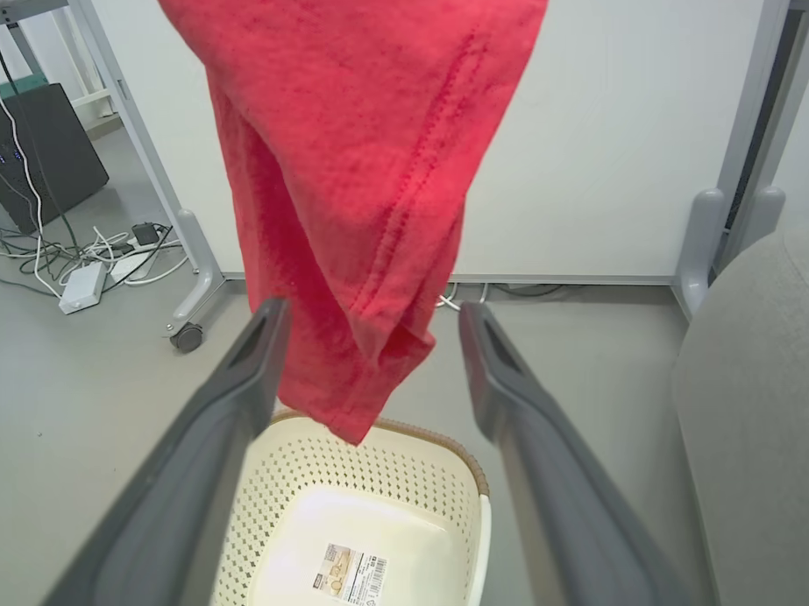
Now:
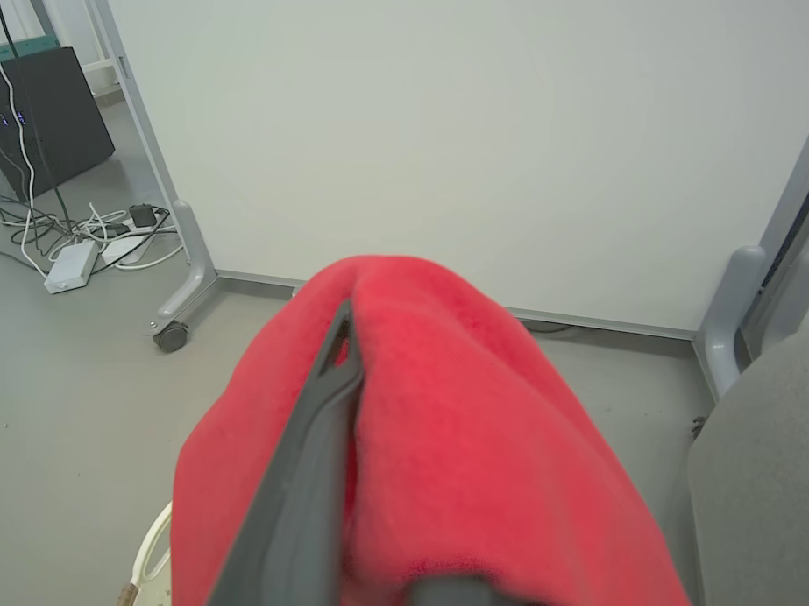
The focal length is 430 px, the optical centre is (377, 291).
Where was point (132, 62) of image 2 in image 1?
[129, 84]
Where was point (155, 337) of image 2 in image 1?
[172, 339]
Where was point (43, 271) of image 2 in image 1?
[58, 293]
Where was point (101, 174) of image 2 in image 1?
[98, 202]
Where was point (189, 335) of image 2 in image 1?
[204, 335]
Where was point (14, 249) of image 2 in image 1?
[24, 278]
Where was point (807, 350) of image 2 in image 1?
[752, 257]
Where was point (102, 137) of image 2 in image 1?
[96, 167]
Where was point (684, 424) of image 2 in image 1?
[668, 359]
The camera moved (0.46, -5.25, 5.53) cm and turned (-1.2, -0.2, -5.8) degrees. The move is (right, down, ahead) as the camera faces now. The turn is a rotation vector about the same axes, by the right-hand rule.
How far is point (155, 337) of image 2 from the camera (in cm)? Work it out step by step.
Same point in image 1: (172, 339)
Lens distortion: small
With the camera's turn undone = (172, 339) rotated by (1.2, 0.2, 5.8) degrees = (171, 309)
Disparity in y = 309 - 337 = -28 px
Pixels from centre = 309 - 291 = 18 px
Depth = (focal length × move down - pixels from centre × move ahead) / disparity = (430 × (-5.25) - 18 × 5.53) / (-28) = (-2257.5 - 99.54) / (-28) = -2357.04 / (-28) = 84.2 cm
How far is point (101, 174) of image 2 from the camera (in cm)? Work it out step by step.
Same point in image 1: (98, 202)
Lens distortion: small
With the camera's turn undone = (98, 202) rotated by (1.2, 0.2, 5.8) degrees = (110, 165)
Disparity in x = 110 - 101 = 9 px, too small to triangulate
Depth ≈ 181.9 cm
